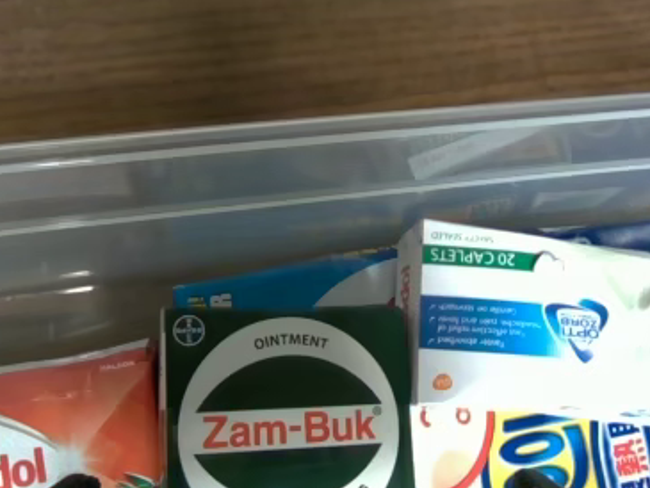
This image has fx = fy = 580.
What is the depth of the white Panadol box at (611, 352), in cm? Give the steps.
Real size: about 4.7 cm
Endpoints: (604, 420), (623, 252)
Apparent size = sqrt((623 - 604)^2 + (420 - 252)^2) = 169 px
Depth = focal length * real size / apparent size = 580 * 4.7 / 169 = 16.1 cm
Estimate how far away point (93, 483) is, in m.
0.094
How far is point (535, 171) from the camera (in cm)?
15.4
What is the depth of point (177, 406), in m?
0.140
